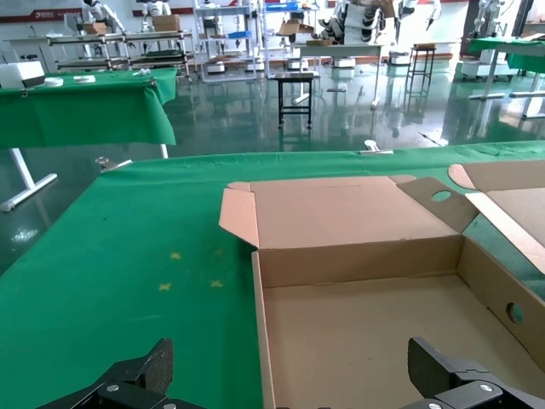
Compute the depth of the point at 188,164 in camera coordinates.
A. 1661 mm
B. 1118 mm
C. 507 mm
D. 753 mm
D
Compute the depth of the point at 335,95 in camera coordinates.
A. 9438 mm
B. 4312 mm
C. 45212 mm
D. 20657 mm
B
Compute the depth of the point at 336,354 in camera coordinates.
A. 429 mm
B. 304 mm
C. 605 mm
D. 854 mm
B
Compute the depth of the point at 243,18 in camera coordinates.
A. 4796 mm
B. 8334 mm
A
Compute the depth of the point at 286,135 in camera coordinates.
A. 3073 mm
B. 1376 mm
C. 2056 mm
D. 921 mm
A
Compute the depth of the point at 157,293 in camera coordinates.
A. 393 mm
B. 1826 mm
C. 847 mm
A
